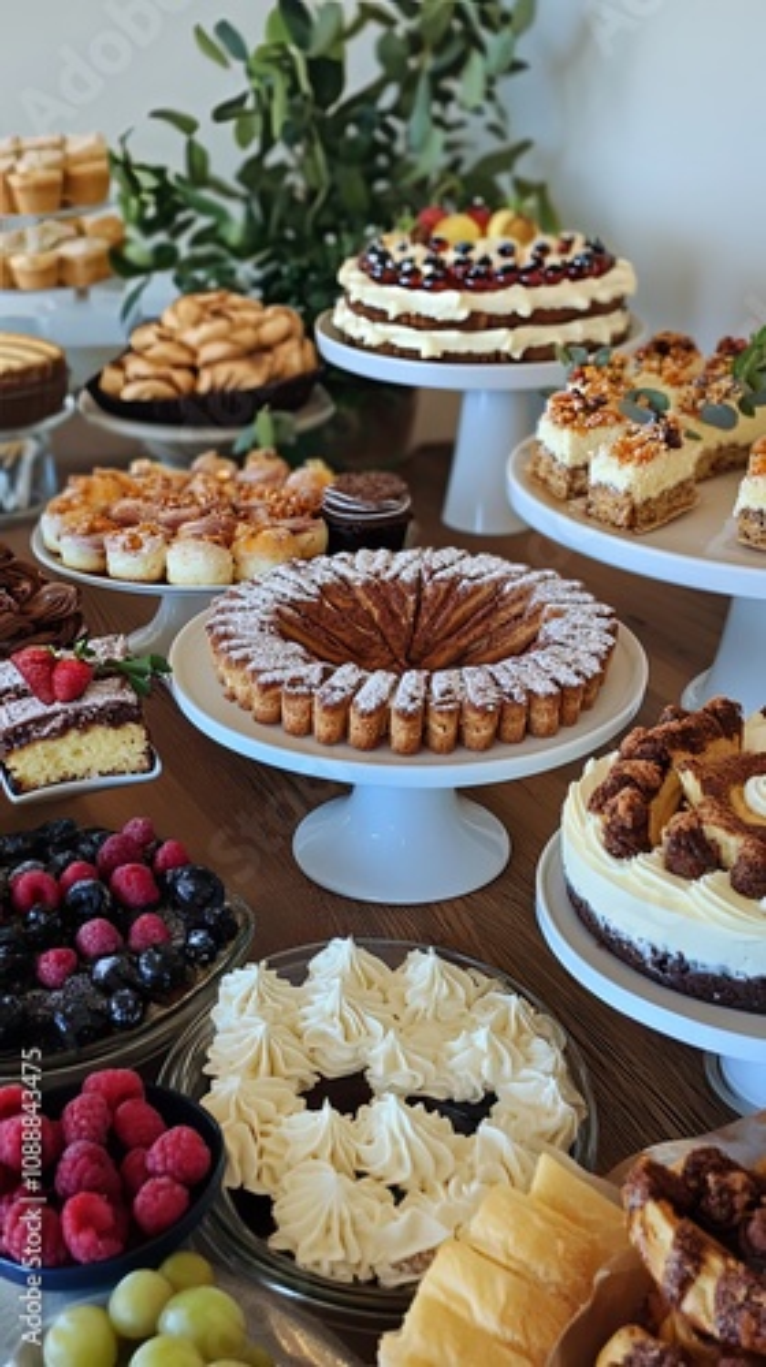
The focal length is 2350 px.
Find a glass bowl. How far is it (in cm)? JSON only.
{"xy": [255, 1212], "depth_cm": 113.1}
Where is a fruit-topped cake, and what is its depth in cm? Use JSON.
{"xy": [482, 291], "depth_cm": 188.6}
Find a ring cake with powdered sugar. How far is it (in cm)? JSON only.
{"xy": [414, 652], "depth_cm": 146.4}
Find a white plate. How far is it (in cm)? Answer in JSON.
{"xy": [384, 761], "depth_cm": 134.6}
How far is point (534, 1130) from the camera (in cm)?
116.5
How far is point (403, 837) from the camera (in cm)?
145.2
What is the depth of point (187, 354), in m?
2.058
